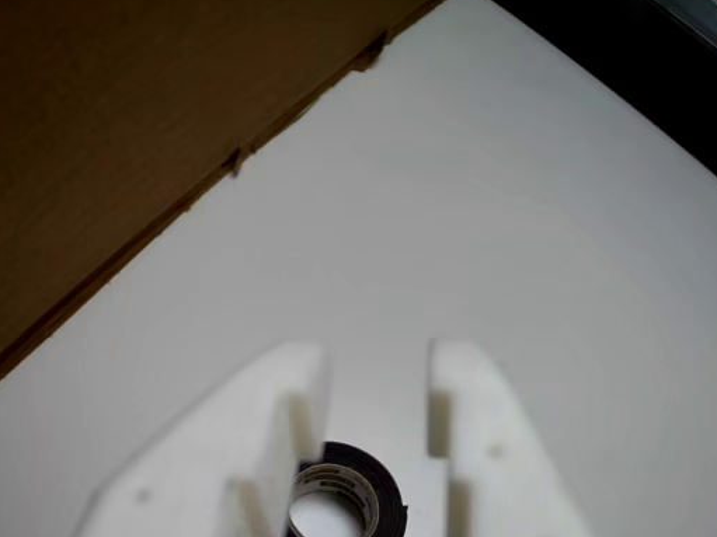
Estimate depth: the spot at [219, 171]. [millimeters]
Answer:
281 millimeters
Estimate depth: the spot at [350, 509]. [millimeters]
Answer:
217 millimeters
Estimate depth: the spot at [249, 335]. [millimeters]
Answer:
245 millimeters
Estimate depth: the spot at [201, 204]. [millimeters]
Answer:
273 millimeters
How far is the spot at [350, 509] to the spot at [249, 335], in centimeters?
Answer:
13.0 centimeters
